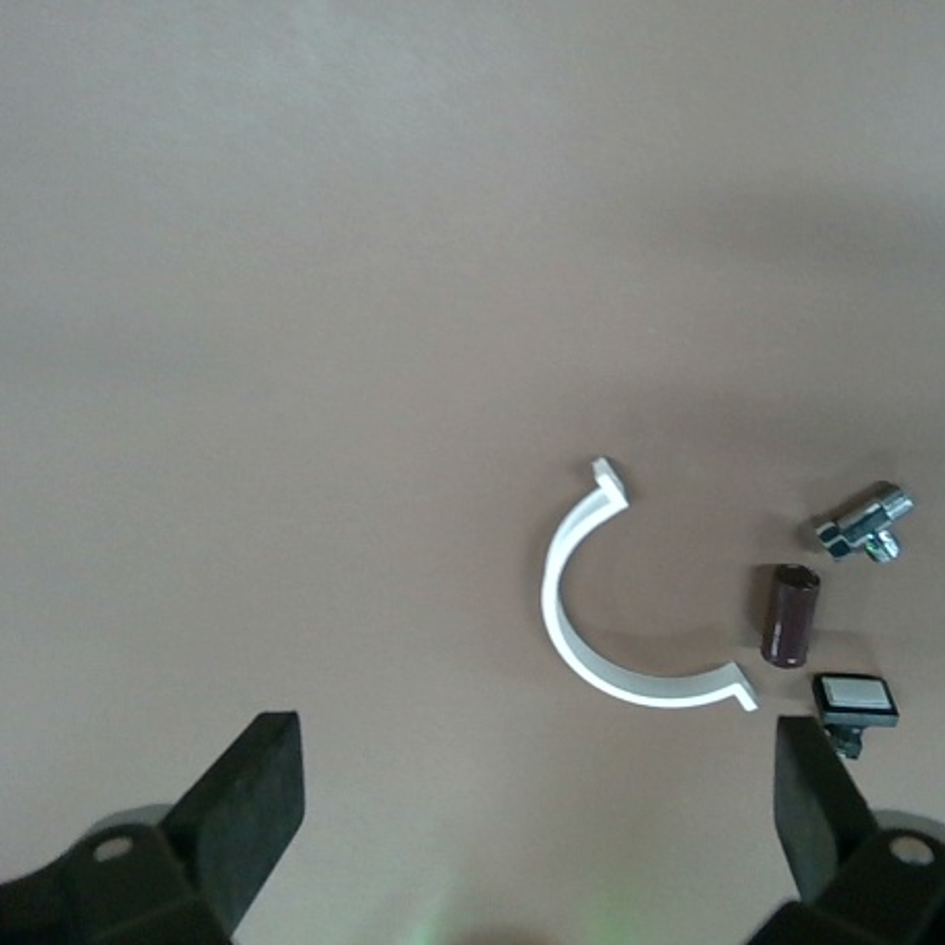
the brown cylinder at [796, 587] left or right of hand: right
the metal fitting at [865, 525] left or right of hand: right
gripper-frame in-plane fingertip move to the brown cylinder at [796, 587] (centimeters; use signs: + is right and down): [14, 5]
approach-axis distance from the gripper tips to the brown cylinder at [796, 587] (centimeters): 34
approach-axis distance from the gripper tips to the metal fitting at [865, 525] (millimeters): 324
